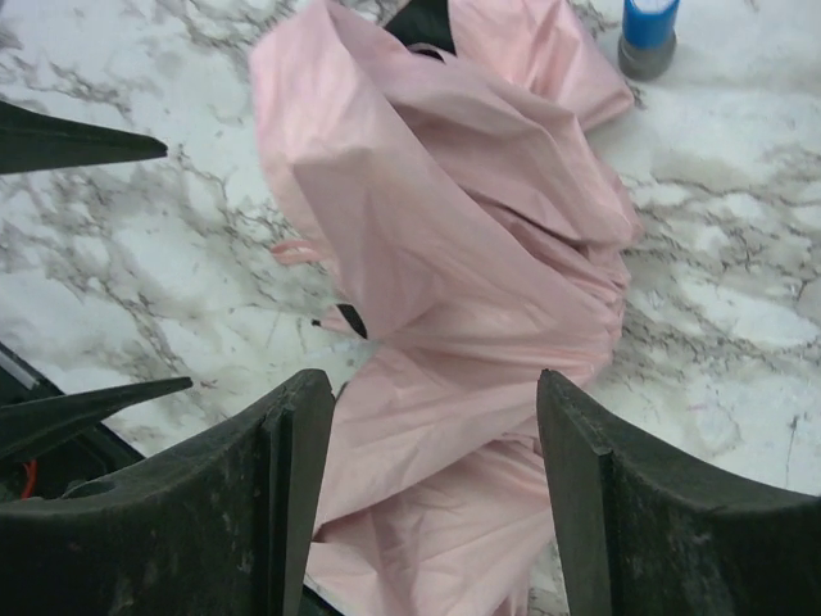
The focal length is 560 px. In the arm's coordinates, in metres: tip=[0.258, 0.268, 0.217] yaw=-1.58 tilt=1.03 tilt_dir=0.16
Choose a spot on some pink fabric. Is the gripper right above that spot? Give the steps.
Pink fabric: at (457, 205)
Where the gripper would land: (508, 382)
Offset right in the image ~ -0.001 m
Offset up in the image ~ 0.059 m
Image right, in the arm's axes = (cos(yaw), sin(yaw)) = (cos(-1.58), sin(-1.58)) = (-0.009, -1.000)
Image up, in the arm's axes = (-sin(yaw), cos(yaw)) = (1.000, -0.009)
Move = offset right * image right + offset up * image up = -0.001 * (-0.009, -1.000) + 0.059 * (1.000, -0.009) = (0.059, 0.000) m
Goal = tip + move = (0.258, 0.268) + (0.059, 0.000) = (0.317, 0.268) m
Distance to move = sqrt(0.059**2 + 0.000**2) = 0.059 m
Lined up (within 0.02 m)? 0.059 >= 0.02, so no
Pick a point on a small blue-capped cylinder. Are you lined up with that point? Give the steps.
Small blue-capped cylinder: at (653, 37)
Where the gripper would land: (508, 382)
Offset right in the image ~ 0.076 m
Offset up in the image ~ 0.181 m
Image right, in the arm's axes = (cos(yaw), sin(yaw)) = (cos(-1.58), sin(-1.58)) = (-0.009, -1.000)
Image up, in the arm's axes = (-sin(yaw), cos(yaw)) = (1.000, -0.009)
Move = offset right * image right + offset up * image up = 0.076 * (-0.009, -1.000) + 0.181 * (1.000, -0.009) = (0.180, -0.078) m
Goal = tip + move = (0.258, 0.268) + (0.180, -0.078) = (0.438, 0.190) m
Distance to move = sqrt(0.180**2 + (-0.078)**2) = 0.196 m
Lined up (within 0.02 m)? 0.196 >= 0.02, so no
